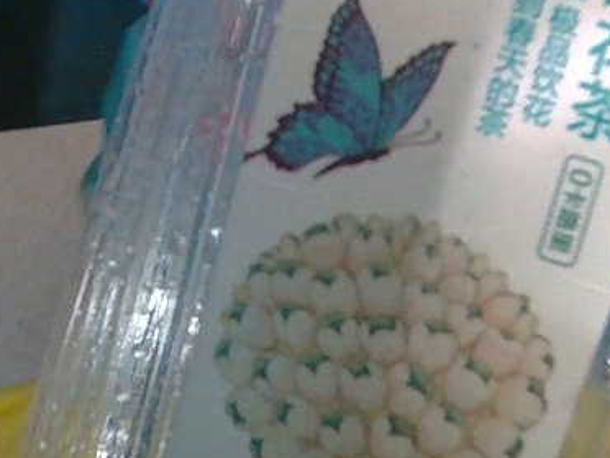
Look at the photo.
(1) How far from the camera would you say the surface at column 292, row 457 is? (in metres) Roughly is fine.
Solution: 0.07 m
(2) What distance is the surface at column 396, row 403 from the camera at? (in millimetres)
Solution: 65 mm
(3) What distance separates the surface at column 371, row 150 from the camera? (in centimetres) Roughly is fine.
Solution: 6 cm
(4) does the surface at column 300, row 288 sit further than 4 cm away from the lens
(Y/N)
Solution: Y
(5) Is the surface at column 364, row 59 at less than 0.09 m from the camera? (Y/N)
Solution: Y
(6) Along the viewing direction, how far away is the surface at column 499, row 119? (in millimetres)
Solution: 63 mm
